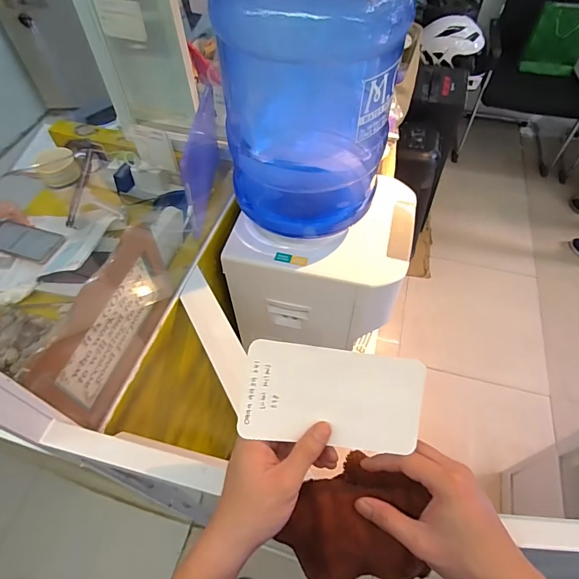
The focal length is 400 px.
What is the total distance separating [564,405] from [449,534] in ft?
4.956

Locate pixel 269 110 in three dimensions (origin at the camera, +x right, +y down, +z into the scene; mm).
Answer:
(-29, -255, 564)

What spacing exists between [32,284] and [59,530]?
1031 mm

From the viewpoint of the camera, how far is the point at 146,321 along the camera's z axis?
0.594 metres

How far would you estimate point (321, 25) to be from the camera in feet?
1.558

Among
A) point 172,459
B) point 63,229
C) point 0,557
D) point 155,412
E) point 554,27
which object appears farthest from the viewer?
point 554,27

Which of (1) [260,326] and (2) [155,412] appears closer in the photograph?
(2) [155,412]

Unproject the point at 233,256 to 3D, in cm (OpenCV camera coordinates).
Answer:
(-10.4, -6.2, 73.8)

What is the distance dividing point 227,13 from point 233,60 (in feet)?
0.164

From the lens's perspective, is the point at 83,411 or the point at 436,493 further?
the point at 83,411

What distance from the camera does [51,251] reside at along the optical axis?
2.655 feet

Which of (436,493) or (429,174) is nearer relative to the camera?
(436,493)

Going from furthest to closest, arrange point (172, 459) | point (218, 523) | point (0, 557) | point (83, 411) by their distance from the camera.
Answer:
point (0, 557) → point (83, 411) → point (172, 459) → point (218, 523)

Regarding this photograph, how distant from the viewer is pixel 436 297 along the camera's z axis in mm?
1805

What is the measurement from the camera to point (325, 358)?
359 millimetres

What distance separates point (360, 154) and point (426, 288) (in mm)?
1343

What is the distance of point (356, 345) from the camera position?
110.1cm

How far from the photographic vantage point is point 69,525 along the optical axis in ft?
4.459

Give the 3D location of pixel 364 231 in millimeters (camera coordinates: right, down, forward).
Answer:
(144, -112, 765)

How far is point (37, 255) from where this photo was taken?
80.5cm

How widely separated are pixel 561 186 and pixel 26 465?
2836 millimetres

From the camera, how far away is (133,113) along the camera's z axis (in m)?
0.853

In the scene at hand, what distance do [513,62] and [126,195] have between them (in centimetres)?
238.7
